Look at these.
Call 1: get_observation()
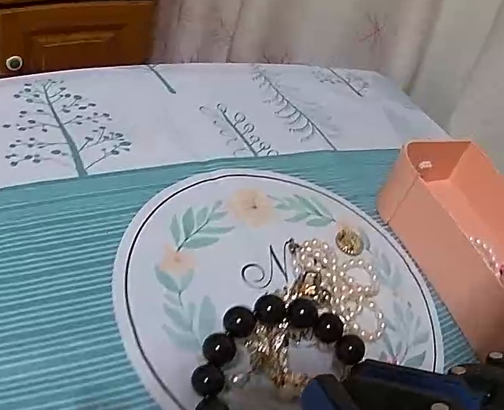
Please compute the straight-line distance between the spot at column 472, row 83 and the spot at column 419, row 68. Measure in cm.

roughly 11.1cm

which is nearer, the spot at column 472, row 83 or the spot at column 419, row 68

the spot at column 472, row 83

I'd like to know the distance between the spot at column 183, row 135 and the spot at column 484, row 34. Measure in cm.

roughly 37.9cm

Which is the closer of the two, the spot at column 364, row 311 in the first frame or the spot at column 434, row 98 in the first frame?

the spot at column 364, row 311 in the first frame

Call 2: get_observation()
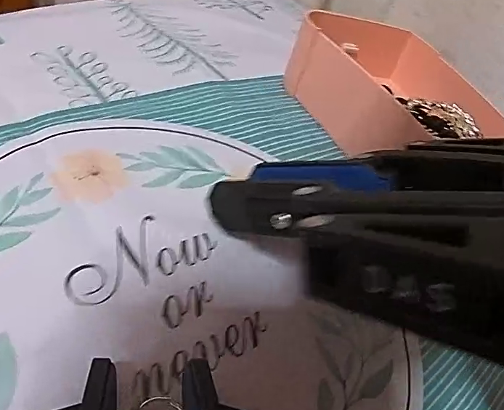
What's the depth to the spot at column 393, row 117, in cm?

roughly 21.3cm

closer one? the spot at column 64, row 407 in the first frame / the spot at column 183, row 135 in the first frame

the spot at column 64, row 407 in the first frame

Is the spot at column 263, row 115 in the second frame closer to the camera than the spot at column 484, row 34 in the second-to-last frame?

yes

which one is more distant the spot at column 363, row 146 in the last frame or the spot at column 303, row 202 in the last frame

the spot at column 363, row 146 in the last frame

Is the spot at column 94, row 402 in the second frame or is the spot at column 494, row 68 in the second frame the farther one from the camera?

the spot at column 494, row 68 in the second frame

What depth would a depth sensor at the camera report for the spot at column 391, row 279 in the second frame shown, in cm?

roughly 8.0cm

